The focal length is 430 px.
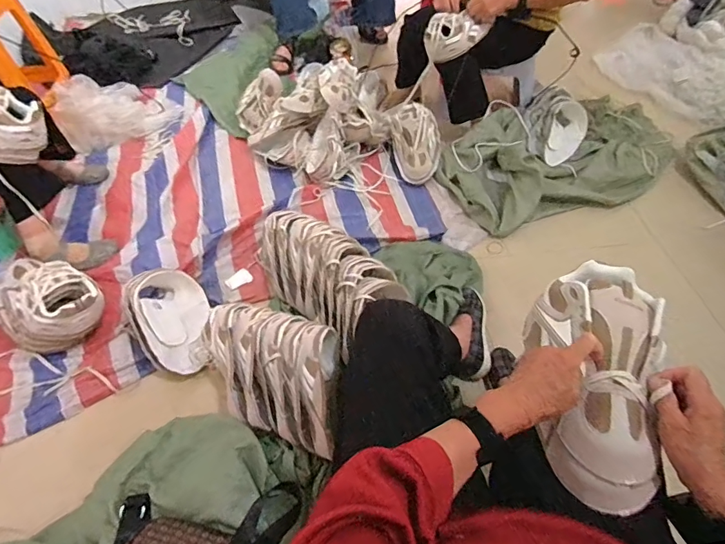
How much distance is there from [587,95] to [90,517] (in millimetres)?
2310

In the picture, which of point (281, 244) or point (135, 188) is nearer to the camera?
point (281, 244)

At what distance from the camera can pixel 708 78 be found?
1733mm

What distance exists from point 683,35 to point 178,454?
105.15 inches

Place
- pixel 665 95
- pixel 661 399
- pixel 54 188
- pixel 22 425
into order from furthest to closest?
pixel 665 95, pixel 54 188, pixel 22 425, pixel 661 399

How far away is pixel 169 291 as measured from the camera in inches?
46.31

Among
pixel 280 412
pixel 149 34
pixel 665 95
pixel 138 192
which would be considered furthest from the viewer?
pixel 149 34

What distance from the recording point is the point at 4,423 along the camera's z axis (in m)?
0.991

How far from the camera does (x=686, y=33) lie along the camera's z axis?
2017mm

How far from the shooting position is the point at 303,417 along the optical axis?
874 mm

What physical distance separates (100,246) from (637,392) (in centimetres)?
136.9

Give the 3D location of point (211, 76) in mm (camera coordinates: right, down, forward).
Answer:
(-658, -849, 1865)

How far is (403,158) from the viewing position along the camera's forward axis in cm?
152.0

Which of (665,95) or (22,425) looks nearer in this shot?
(22,425)

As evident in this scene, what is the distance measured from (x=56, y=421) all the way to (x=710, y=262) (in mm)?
1738

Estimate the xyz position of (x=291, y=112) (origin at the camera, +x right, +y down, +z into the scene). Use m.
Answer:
(-0.243, -0.547, 1.472)

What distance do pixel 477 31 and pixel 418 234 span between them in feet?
2.273

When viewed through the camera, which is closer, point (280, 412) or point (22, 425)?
point (280, 412)

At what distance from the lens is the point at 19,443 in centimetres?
94.8

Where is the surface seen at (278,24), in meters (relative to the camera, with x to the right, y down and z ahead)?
(-0.406, -1.198, 2.082)

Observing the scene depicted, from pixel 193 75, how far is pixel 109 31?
79.4cm

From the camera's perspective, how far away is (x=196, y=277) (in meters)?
1.186

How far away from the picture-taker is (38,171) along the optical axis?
1165mm
